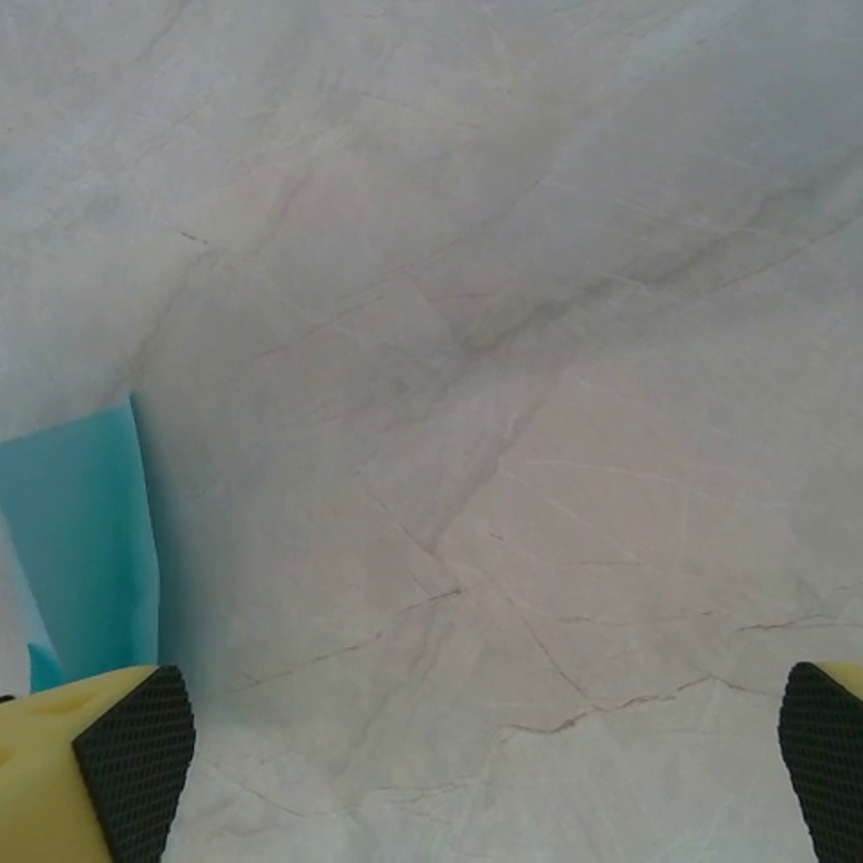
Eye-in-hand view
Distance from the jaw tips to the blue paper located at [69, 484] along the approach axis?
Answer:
Measured along the approach axis, the fingertips are short of the blue paper by 0.194 meters.
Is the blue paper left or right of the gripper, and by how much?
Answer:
The TCP must translate sideways to align with the blue paper, by 0.178 meters to the left.
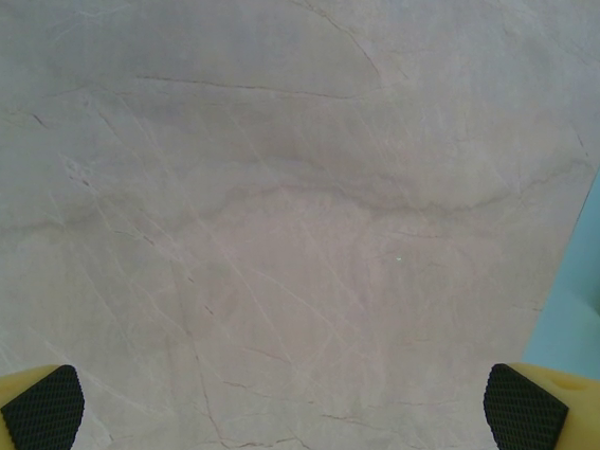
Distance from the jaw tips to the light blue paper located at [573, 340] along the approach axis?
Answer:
Measured along the approach axis, the fingertips are short of the light blue paper by 0.143 meters.
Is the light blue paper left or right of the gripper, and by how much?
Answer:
The TCP must translate sideways to align with the light blue paper, by 0.194 meters to the right.
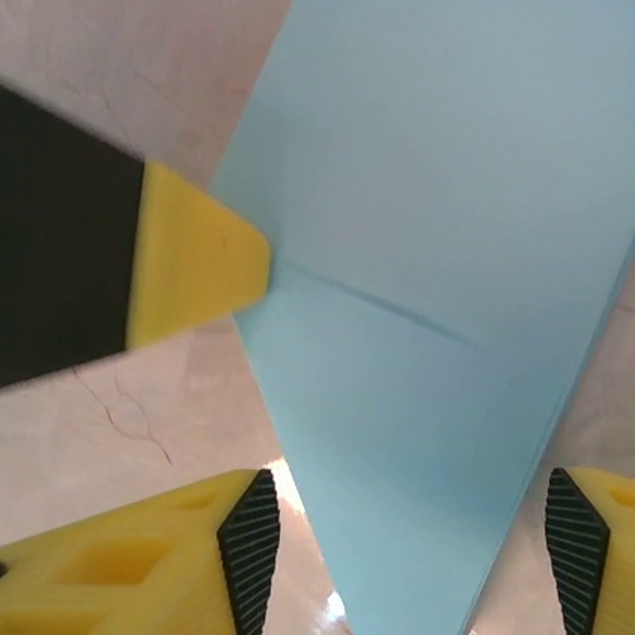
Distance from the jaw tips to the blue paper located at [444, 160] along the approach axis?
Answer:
Measured along the approach axis, the fingertips are short of the blue paper by 0.074 meters.
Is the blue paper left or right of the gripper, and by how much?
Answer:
The TCP must translate sideways to align with the blue paper, by 0.008 meters to the right.
